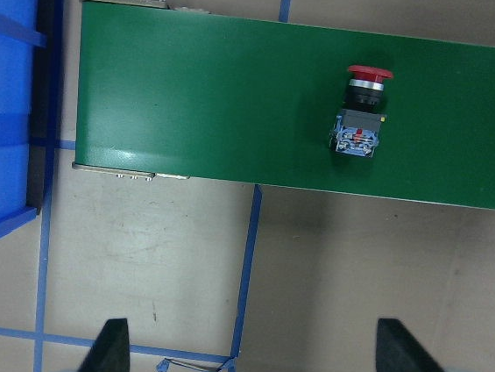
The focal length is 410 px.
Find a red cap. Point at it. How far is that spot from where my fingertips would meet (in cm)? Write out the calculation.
Where the fingertips would meet: pixel (256, 326), depth ≈ 16.0 cm
Red cap: pixel (364, 73), depth ≈ 36.1 cm
Ahead = object depth - fingertip depth = 36.1 - 16.0 = 20.1 cm
Right of the fingertips ≈ 11.1 cm
Down from the fingertips ≈ -15.3 cm
Total distance = √(ahead² + right² + down²) = √(20.1² + 11.1² + (-15.3)²) = 27.6 cm
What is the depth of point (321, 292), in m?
0.48
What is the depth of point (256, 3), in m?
0.43
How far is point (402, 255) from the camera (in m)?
0.47
